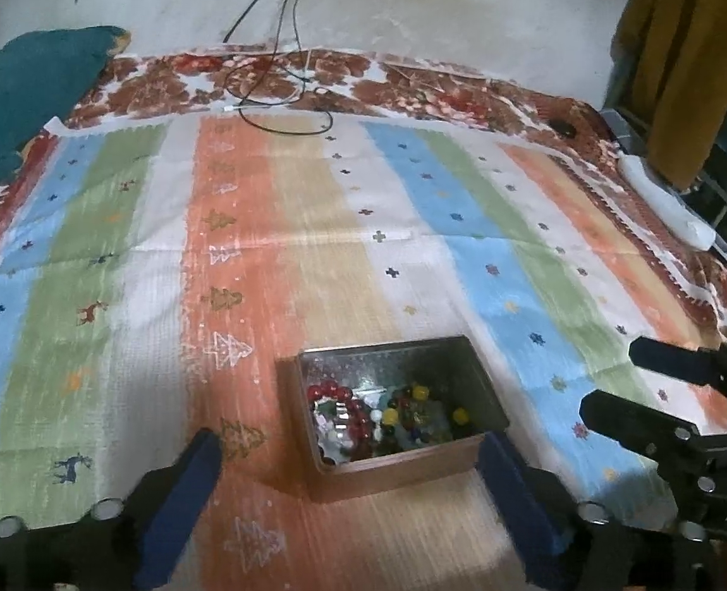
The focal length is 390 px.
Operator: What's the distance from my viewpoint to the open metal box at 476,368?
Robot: 294 mm.
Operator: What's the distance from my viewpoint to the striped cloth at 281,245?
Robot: 435 mm.
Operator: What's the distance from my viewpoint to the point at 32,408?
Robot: 230 mm.
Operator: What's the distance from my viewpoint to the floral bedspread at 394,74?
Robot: 933 mm.
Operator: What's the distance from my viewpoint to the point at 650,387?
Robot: 404 mm.
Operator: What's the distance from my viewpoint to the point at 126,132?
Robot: 578 mm.
